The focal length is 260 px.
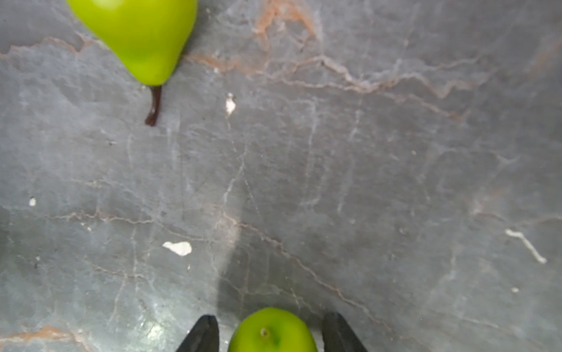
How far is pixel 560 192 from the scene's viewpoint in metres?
0.078

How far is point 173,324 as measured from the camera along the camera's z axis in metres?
0.105

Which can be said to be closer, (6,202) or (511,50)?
(511,50)

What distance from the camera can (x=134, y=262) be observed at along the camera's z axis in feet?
0.331

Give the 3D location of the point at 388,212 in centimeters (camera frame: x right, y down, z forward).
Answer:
(3.5, 1.1, 8.5)

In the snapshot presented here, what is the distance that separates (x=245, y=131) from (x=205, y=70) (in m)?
0.022

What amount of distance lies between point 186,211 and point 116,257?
3.8 centimetres

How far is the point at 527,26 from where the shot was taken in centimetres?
7.1

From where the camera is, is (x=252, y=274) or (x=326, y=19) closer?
(x=326, y=19)

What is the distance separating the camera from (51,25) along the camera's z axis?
8.4 centimetres

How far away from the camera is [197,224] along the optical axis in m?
0.094

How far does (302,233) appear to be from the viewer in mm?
90

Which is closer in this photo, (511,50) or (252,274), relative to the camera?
(511,50)

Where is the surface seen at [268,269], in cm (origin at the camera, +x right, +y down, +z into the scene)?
(-0.5, 3.2, 9.4)

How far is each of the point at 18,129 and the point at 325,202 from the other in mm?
118

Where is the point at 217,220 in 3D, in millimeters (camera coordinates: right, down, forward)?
(-23, 15, 93)

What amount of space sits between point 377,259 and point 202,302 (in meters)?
0.069

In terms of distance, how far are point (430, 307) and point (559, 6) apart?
8.8 cm

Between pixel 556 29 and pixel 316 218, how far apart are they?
0.079 meters

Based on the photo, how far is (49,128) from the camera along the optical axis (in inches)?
3.64

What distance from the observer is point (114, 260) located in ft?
0.334
